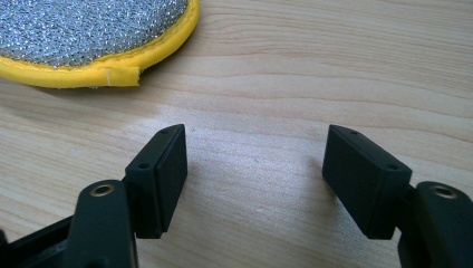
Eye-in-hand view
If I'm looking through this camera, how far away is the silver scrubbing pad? 4.3 inches.
